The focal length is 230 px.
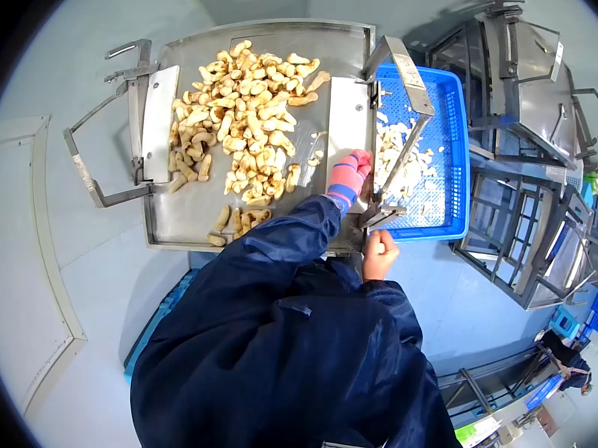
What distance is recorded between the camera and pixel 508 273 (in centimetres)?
78.8

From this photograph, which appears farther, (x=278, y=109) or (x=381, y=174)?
(x=381, y=174)

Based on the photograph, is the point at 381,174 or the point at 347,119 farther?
the point at 381,174

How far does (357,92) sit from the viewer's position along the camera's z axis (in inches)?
17.42

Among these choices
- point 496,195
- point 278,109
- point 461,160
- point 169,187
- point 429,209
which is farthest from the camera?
point 496,195

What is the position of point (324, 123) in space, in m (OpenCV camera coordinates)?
(0.052, -0.226, 0.478)

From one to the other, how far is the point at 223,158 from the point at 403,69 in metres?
0.42

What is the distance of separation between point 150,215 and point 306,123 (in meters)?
0.47

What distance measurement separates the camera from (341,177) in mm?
424

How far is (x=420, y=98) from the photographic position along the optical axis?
0.688 feet

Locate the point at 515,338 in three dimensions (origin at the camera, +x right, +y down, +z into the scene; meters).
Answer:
(2.486, 1.309, 1.501)

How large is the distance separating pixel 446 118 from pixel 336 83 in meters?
0.50

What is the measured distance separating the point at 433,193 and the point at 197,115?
76.5 centimetres

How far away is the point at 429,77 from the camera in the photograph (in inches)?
23.15

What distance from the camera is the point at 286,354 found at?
167 millimetres

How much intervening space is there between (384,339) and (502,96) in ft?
2.86

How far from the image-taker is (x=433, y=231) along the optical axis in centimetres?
69.9

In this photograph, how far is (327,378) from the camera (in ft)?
0.51

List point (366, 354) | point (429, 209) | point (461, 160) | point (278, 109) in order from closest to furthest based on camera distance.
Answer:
point (366, 354)
point (278, 109)
point (461, 160)
point (429, 209)

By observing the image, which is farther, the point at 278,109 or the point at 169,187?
the point at 169,187

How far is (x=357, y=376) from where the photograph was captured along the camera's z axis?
0.17 meters

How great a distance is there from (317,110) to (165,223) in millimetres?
474

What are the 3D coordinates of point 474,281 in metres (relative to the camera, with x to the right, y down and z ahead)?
(1.349, 0.432, 1.357)
